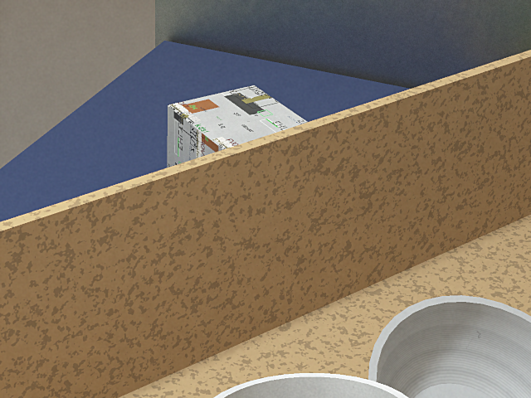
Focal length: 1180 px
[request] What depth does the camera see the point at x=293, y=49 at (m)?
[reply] approximately 0.962 m
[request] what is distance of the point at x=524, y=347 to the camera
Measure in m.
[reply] approximately 0.458 m
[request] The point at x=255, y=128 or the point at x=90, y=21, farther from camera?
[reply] the point at x=90, y=21
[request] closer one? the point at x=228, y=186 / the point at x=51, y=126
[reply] the point at x=228, y=186
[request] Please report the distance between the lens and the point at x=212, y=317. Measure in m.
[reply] approximately 0.606 m
